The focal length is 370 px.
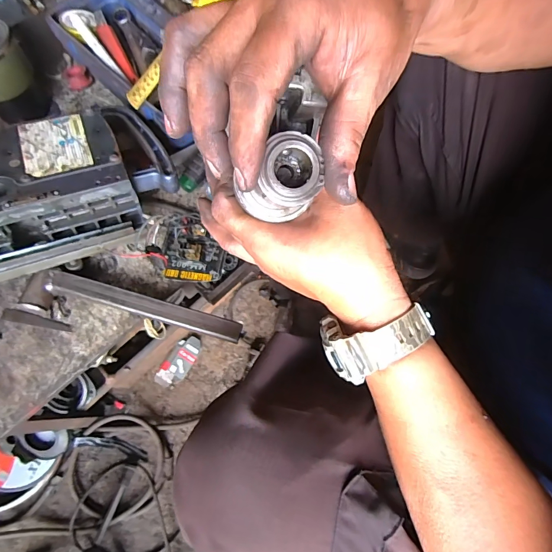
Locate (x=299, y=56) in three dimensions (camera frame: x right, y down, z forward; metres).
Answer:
(0.011, -0.098, 0.167)

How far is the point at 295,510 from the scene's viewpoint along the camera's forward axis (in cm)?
23.2

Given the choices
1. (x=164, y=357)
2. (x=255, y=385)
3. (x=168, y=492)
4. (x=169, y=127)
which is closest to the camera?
(x=169, y=127)

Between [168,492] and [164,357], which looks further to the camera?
[164,357]

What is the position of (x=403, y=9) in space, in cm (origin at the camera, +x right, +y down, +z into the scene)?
(6.1, -12.8, 17.9)

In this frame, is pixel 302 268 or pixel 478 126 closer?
pixel 302 268

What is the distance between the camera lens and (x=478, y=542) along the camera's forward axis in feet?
0.704

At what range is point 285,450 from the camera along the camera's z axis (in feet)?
0.792

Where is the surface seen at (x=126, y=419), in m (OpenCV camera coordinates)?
(-0.271, 0.261, 0.681)

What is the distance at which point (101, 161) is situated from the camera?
0.395 meters

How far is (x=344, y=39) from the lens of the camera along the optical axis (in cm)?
17.2

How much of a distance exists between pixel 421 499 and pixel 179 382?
56.5 centimetres

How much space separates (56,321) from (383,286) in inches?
15.80

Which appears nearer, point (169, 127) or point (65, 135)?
point (169, 127)

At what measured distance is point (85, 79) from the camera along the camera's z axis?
56.3 centimetres

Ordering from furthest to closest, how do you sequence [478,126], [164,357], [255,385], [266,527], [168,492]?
[164,357]
[168,492]
[478,126]
[255,385]
[266,527]

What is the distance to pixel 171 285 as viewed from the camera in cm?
47.3

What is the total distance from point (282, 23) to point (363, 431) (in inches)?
9.88

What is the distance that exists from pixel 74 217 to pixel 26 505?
0.536 m

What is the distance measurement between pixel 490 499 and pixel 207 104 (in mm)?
268

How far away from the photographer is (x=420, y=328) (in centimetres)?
24.3

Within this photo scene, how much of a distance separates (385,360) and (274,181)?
0.437 feet

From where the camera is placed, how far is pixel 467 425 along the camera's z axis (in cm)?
23.0
